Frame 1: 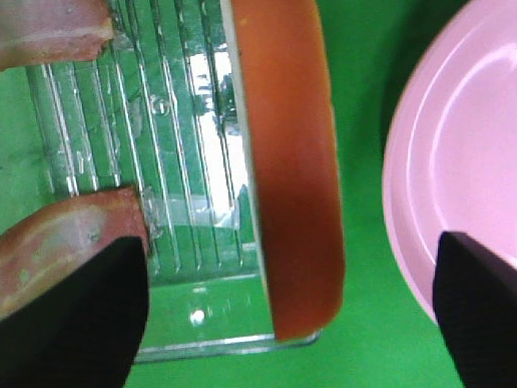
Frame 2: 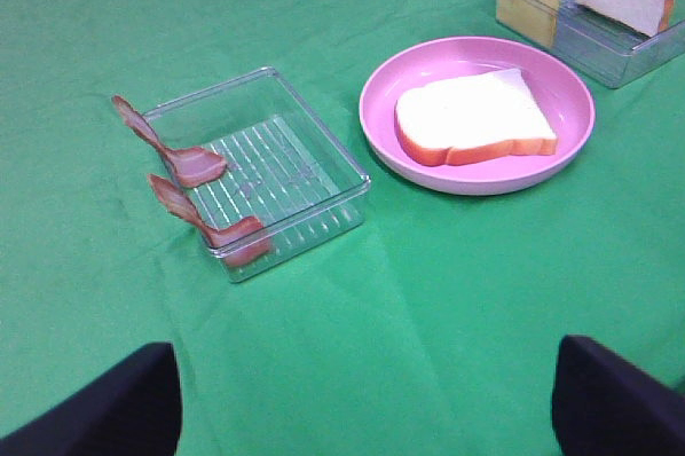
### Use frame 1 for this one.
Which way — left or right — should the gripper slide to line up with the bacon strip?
left

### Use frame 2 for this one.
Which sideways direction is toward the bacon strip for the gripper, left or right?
left

